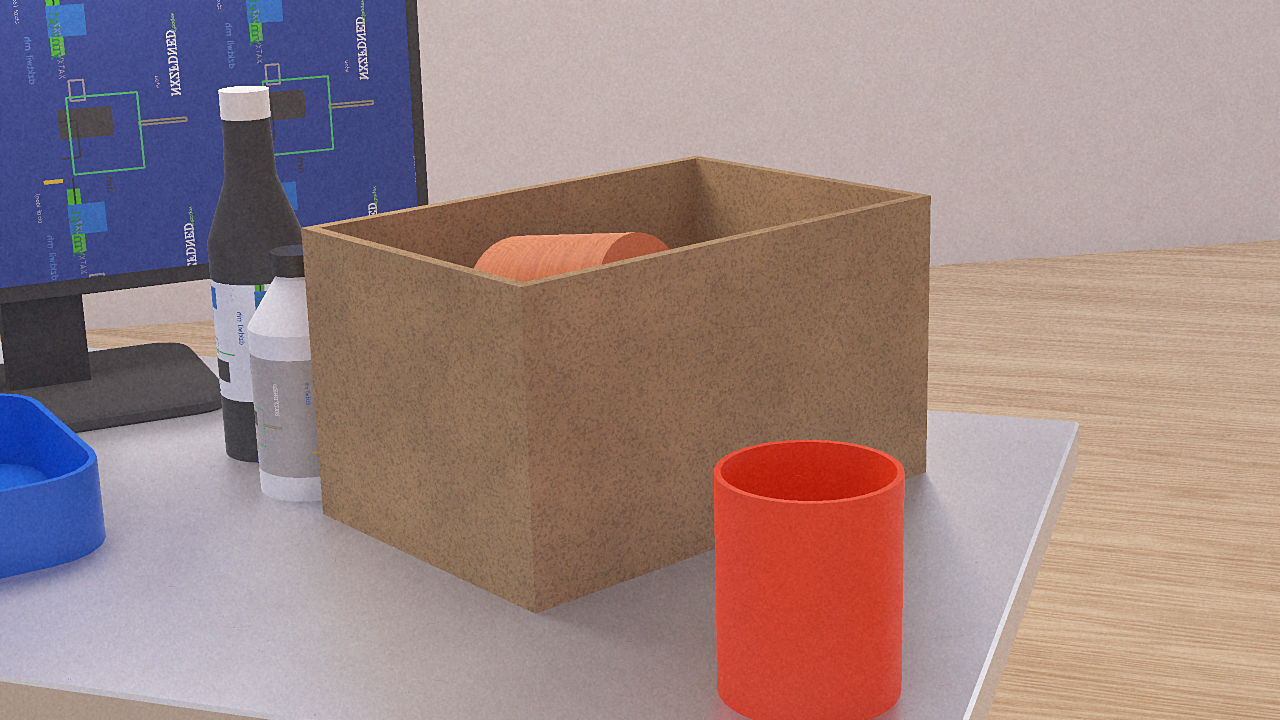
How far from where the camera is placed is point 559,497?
95.5 cm

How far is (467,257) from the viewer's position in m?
1.13

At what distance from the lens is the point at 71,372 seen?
1.34m

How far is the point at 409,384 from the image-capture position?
1006mm

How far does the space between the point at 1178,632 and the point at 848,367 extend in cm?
144.5

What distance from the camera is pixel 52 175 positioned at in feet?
4.25

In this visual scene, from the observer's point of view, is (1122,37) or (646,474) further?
(1122,37)

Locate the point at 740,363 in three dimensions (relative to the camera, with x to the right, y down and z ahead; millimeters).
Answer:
(54, 2, 1023)

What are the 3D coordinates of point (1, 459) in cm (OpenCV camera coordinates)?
(-40.2, 6.3, 119.7)

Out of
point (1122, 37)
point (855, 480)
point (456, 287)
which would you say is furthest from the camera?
point (1122, 37)

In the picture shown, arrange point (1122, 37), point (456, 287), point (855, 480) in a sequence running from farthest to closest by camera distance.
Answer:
point (1122, 37), point (456, 287), point (855, 480)

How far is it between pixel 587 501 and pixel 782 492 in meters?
0.12

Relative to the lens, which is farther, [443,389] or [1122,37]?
[1122,37]

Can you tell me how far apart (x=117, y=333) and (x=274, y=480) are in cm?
290.2

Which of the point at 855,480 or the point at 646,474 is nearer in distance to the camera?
the point at 855,480

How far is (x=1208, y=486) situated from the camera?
2.87 metres

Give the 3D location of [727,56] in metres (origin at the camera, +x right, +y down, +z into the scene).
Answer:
(0.187, -0.648, 4.058)

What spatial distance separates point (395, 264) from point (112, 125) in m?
0.41

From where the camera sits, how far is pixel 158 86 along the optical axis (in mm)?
1310

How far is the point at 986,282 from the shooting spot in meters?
4.12

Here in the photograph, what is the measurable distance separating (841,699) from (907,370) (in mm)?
328

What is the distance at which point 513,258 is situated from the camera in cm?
106.8

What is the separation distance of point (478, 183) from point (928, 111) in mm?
1006
